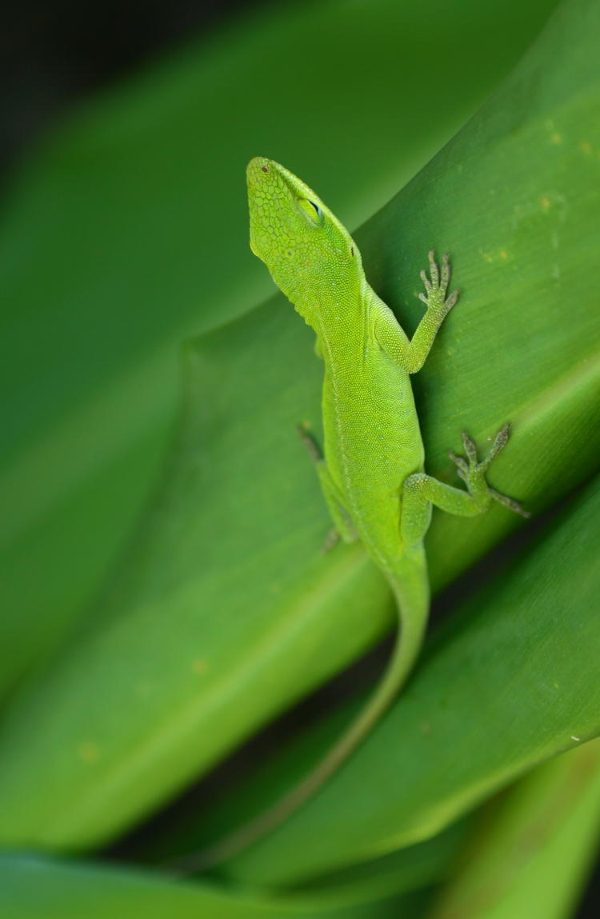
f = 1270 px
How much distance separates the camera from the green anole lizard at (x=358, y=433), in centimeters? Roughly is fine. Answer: 18 cm
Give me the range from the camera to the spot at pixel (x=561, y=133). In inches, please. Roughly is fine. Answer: 5 in
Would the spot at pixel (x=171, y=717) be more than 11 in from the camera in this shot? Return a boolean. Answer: false
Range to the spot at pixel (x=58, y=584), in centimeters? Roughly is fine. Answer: 25 cm
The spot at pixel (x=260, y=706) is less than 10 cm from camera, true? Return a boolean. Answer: false
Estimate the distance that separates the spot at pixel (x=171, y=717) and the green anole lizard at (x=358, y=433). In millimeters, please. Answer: 54 mm
